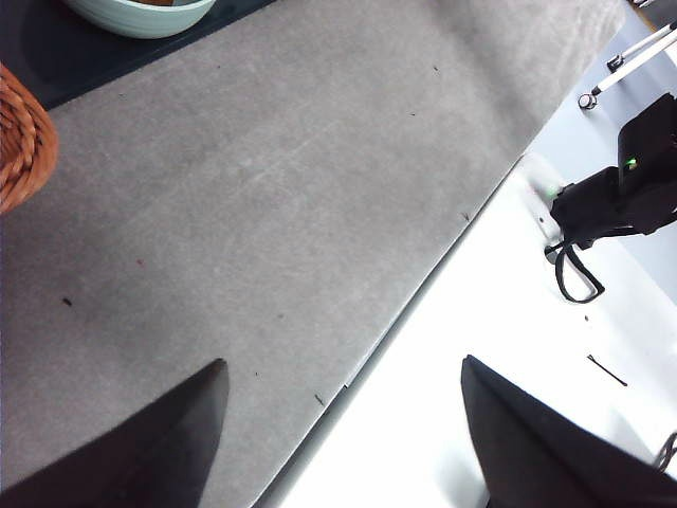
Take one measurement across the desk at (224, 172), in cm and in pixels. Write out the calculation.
Actual size ≈ 25.2 cm
Edge pixels: (109, 84), (400, 307)
Size in the image = √((400 − 109)² + (307 − 84)²) = 367 px
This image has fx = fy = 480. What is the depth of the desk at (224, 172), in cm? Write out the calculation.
Distance = focal length × actual size / size in the image = 480 × 25.2 / 367 = 33.0 cm
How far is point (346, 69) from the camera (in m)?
0.42
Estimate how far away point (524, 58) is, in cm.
57.4
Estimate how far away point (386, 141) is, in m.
0.42
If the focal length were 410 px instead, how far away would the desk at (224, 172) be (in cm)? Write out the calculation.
Distance = focal length × actual size / size in the image = 410 × 25.2 / 367 = 28.2 cm
